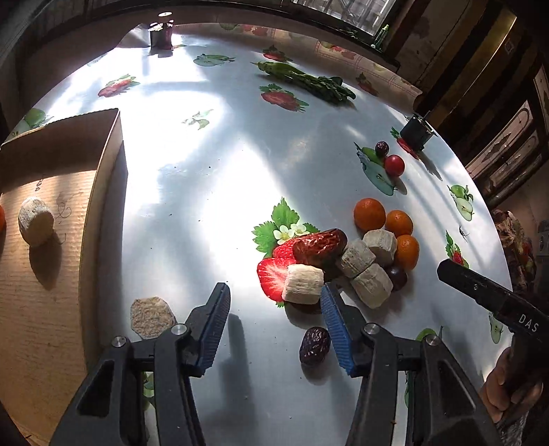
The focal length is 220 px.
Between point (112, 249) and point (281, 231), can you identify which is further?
point (281, 231)

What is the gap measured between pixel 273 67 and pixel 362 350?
0.40 m

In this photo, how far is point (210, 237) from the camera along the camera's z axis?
0.15 metres

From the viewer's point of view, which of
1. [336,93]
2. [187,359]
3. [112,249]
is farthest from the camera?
[336,93]

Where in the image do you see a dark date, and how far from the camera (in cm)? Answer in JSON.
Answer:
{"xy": [314, 345], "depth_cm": 11.3}

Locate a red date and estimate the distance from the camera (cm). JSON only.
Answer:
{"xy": [320, 245], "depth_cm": 14.1}

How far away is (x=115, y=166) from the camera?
0.497ft

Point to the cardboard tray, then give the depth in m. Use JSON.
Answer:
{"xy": [109, 160], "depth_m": 0.130}

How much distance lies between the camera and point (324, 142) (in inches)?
9.77

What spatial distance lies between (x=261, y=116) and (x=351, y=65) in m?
0.44

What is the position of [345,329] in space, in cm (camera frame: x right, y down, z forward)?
(2.8, 4.2, 7.4)

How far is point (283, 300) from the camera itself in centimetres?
14.0

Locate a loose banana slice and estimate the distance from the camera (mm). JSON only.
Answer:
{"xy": [151, 317], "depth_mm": 95}

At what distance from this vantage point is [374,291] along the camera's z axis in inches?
5.48

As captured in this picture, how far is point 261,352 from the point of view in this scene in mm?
117

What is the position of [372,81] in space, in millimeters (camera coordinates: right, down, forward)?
(285, -418, 479)

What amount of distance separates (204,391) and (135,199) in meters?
0.15

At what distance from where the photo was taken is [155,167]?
16.3 cm

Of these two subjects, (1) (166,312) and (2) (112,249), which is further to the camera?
(2) (112,249)

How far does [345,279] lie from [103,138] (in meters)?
0.26

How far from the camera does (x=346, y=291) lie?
0.511 ft
